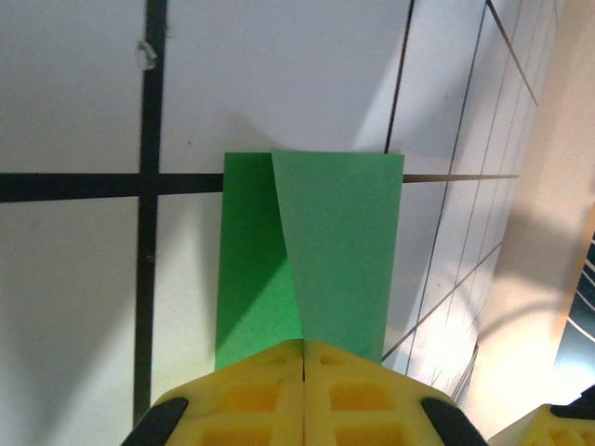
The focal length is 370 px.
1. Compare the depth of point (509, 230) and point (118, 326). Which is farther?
point (509, 230)
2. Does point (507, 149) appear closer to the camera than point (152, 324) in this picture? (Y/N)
N
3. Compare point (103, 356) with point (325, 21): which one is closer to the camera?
point (103, 356)
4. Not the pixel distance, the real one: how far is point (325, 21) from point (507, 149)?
36.3 centimeters
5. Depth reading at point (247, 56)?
7.6 centimeters
